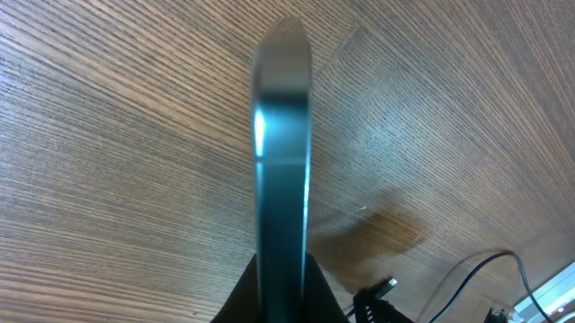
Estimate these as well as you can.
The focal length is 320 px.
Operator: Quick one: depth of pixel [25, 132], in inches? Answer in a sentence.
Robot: From where the picture was taken, pixel [25, 132] is about 5.6 inches away.
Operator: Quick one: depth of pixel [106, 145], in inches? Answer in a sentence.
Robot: From where the picture was taken, pixel [106, 145] is about 6.2 inches away.
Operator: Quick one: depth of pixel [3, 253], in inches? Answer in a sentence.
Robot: From where the picture was taken, pixel [3, 253] is about 6.8 inches away.
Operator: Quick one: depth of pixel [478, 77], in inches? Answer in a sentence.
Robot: From where the picture was taken, pixel [478, 77] is about 8.4 inches away.
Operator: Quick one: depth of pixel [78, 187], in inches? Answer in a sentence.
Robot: From where the picture was taken, pixel [78, 187] is about 6.5 inches away.
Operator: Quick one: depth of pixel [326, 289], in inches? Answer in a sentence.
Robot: From where the picture was taken, pixel [326, 289] is about 2.8 inches away.
